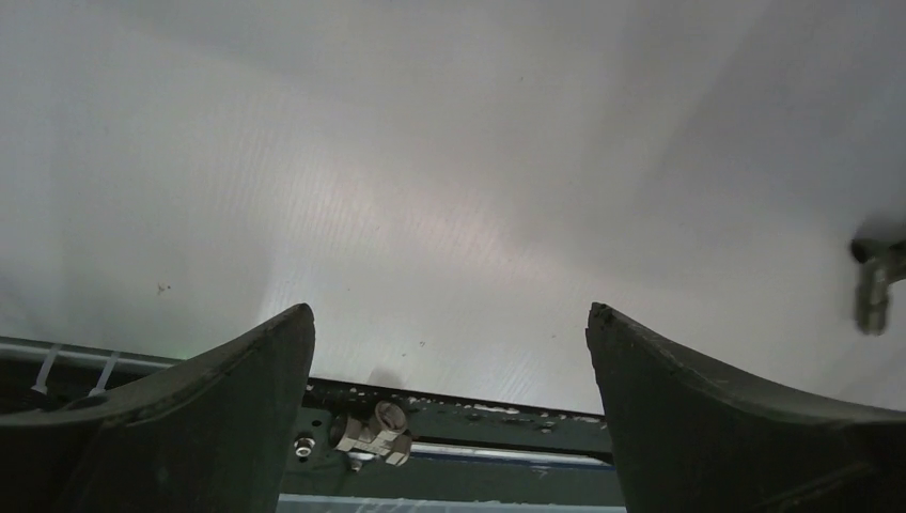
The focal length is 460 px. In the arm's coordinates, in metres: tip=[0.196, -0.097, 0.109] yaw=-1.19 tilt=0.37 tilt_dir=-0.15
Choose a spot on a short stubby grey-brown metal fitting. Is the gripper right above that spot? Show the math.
Short stubby grey-brown metal fitting: at (878, 255)
Spot straight below the gripper: (411, 183)
Gap right in the image: about 0.328 m
Gap up in the image: about -0.077 m
Image right, in the arm's axes = (cos(yaw), sin(yaw)) = (cos(-1.19), sin(-1.19)) = (0.372, -0.928)
Image up, in the arm's axes = (-sin(yaw), cos(yaw)) = (0.928, 0.372)
Move = gap right * image right + gap up * image up = 0.328 * (0.372, -0.928) + (-0.077) * (0.928, 0.372) = (0.051, -0.333) m
Goal = tip + move = (0.196, -0.097) + (0.051, -0.333) = (0.247, -0.430) m
Length of the move = sqrt(0.051^2 + (-0.333)^2) = 0.337 m
Lined up (within 0.02 m)? 0.337 >= 0.02, so no
